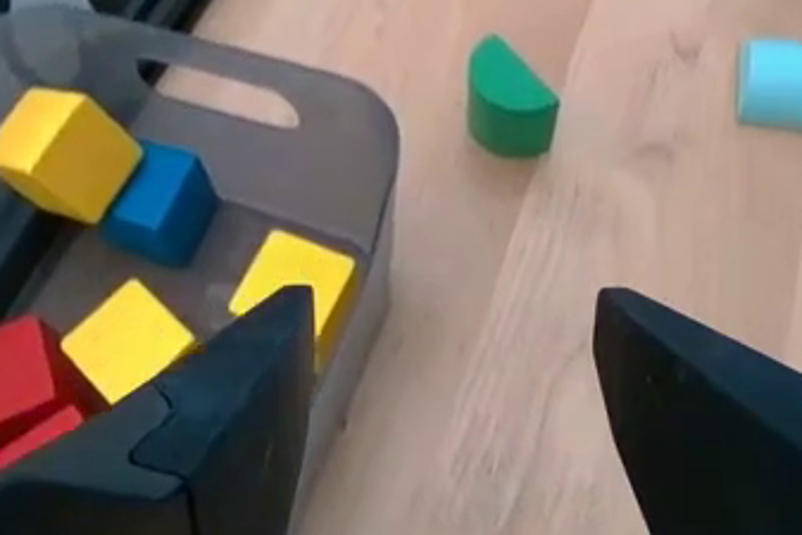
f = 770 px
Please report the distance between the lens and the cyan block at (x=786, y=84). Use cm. Its depth is about 27.8cm.
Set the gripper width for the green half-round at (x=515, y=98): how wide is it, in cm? Looks like 3.2cm.
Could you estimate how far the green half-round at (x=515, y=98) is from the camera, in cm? Looks like 26.7cm.
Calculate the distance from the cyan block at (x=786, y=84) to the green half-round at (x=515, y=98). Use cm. Somewhere around 10.1cm.
